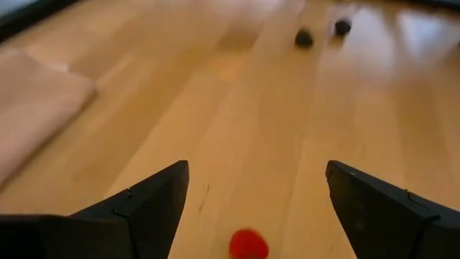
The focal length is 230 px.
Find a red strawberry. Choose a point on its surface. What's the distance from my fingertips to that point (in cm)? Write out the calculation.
Where the fingertips would meet: at (253, 172), depth ~ 11.0 cm
Red strawberry: at (248, 244), depth ~ 17.1 cm
Ahead = object depth - fingertip depth = 17.1 - 11.0 = 6.1 cm
Right of the fingertips ~ 0.2 cm
Down from the fingertips ~ 6.4 cm
Total distance = sqrt(ahead**2 + right**2 + down**2) = sqrt(6.1**2 + 0.2**2 + 6.4**2) = 8.8 cm
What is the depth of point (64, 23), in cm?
33.2
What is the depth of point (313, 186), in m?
0.207
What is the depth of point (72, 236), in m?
0.044
